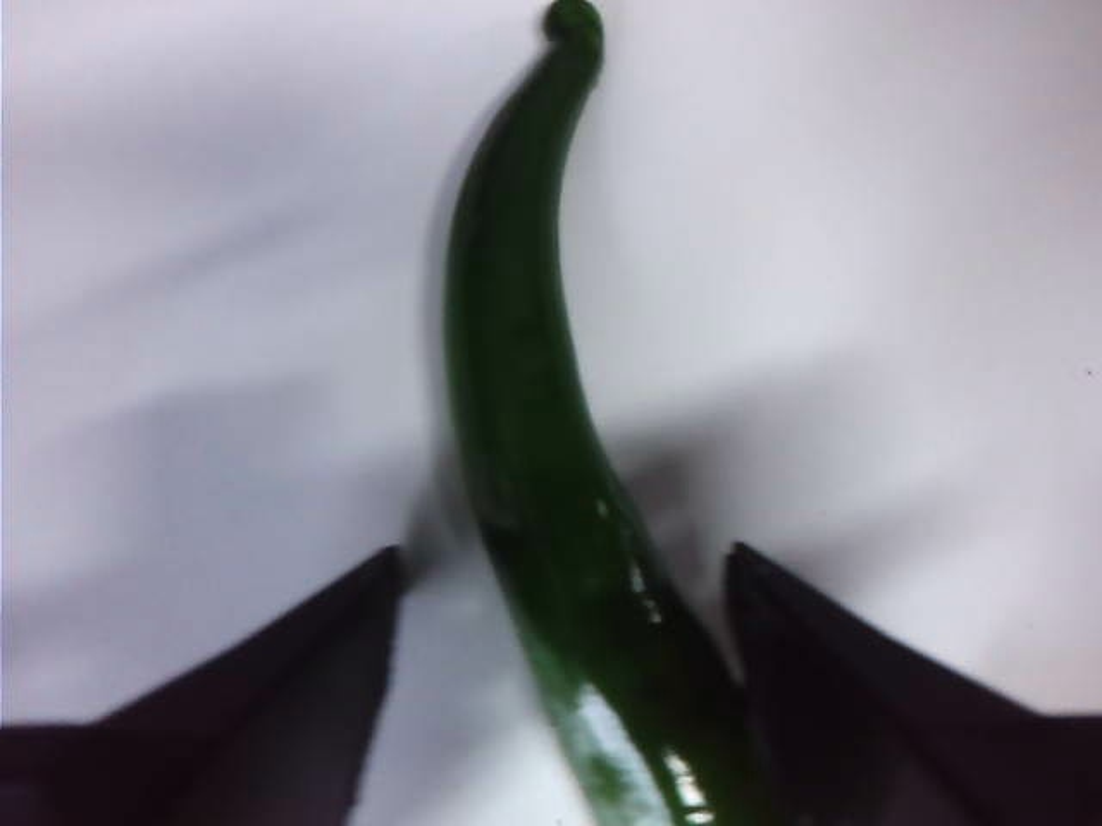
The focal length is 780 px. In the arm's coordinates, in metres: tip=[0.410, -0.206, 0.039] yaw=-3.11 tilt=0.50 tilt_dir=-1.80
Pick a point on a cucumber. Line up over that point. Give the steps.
Cucumber: at (560, 518)
Where the gripper would land: (563, 572)
Error right in the image ≈ -0.003 m
Error up in the image ≈ 0.009 m
Image right, in the arm's axes = (cos(yaw), sin(yaw)) = (cos(-3.11), sin(-3.11)) = (-1.000, -0.032)
Image up, in the arm's axes = (-sin(yaw), cos(yaw)) = (0.032, -1.000)
Move = error right × image right + error up × image up = -0.003 × (-1.000, -0.032) + 0.009 × (0.032, -1.000) = (0.003, -0.009) m
Target = tip + move = (0.410, -0.206) + (0.003, -0.009) = (0.413, -0.215) m
Distance to move = √(0.003² + (-0.009)²) = 0.009 m
Lined up already (within 0.02 m)? 0.009 < 0.02, so yes
